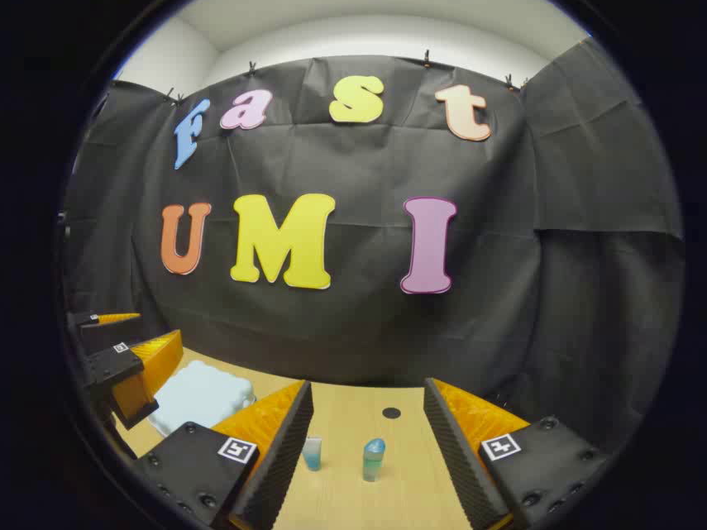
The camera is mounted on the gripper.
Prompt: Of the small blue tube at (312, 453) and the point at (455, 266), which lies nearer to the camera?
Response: the small blue tube at (312, 453)

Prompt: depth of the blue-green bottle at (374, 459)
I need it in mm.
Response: 338 mm

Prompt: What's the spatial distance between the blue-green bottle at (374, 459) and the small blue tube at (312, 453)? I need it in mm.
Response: 122 mm

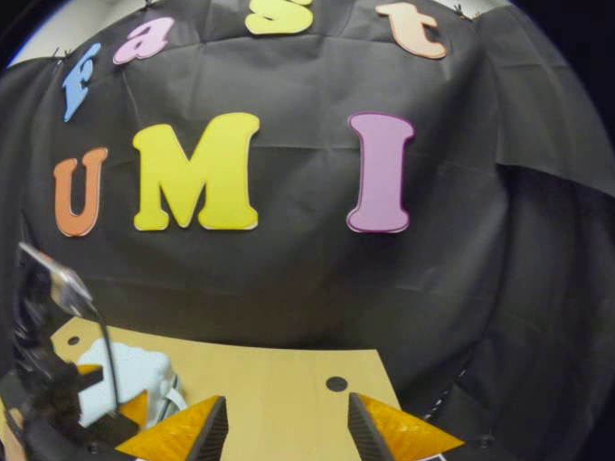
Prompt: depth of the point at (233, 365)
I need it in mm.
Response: 639 mm

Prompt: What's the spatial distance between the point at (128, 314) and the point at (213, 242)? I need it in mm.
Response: 423 mm

